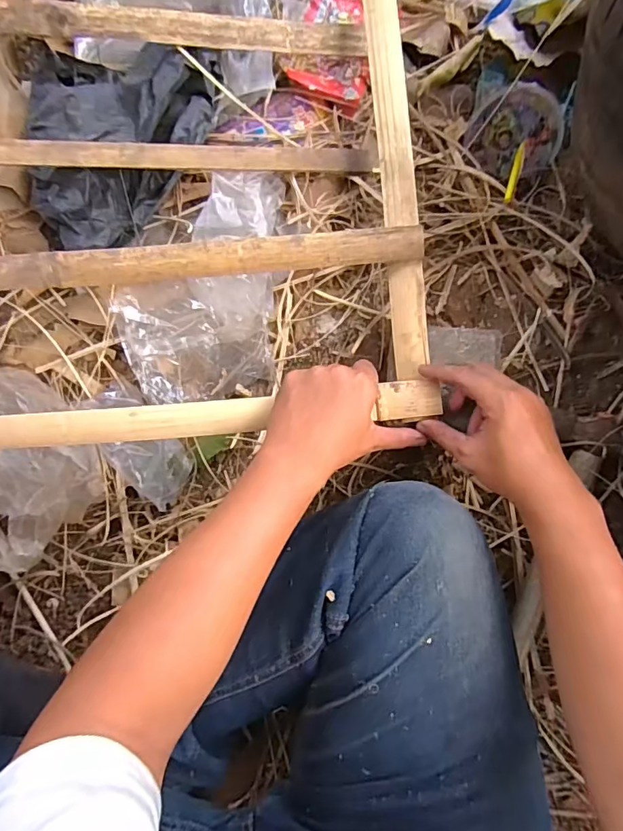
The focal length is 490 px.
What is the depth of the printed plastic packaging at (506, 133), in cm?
48.2
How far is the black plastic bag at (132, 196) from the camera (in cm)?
51.8
